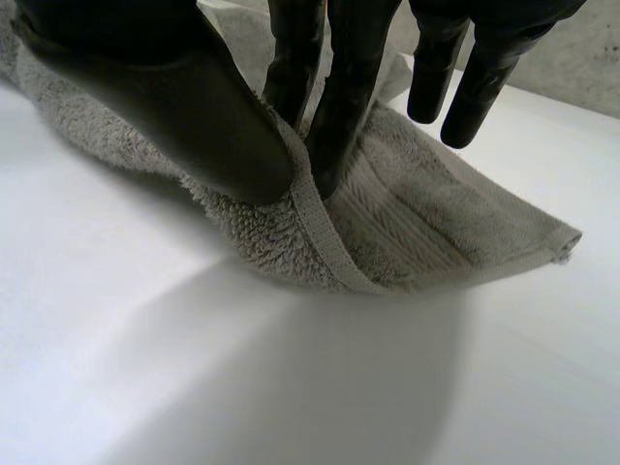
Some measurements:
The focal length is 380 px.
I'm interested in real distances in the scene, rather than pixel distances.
The direct distance between the spot at pixel (82, 393) and the spot at pixel (398, 372) works out to 13.1 centimeters.
In camera coordinates, the spot at pixel (142, 353) has a depth of 16.1 centimeters.
The spot at pixel (548, 443) is at a depth of 15.5 centimeters.
distance from the spot at pixel (333, 339) to the spot at pixel (330, 369) is roughly 1.4 centimeters
Of the spot at pixel (398, 372) and the spot at pixel (573, 315), the one farther from the camera is the spot at pixel (573, 315).
The depth of the spot at pixel (82, 393) is 14.9 centimeters.
The spot at pixel (333, 339) lies at roughly 17.6 centimeters from the camera.
The spot at pixel (330, 369) lies at roughly 16.8 centimeters from the camera.
